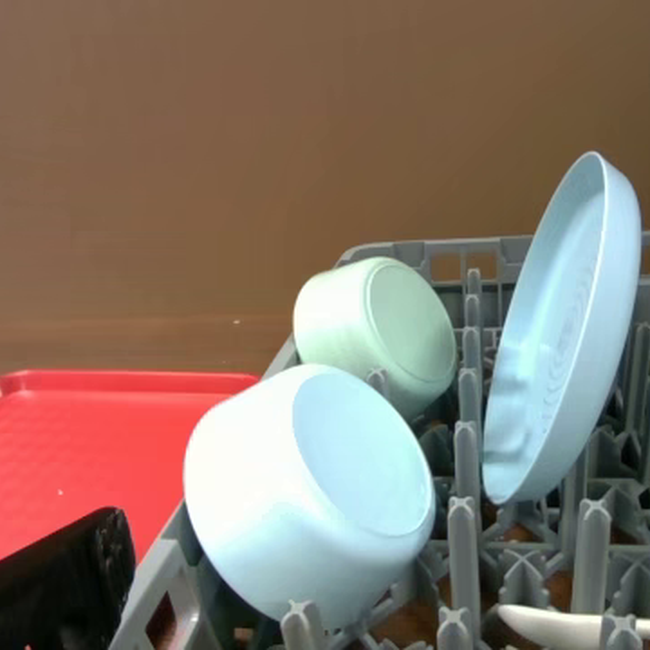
Tell me if the cup located at column 306, row 470 is wider than 60 millimetres.
Yes.

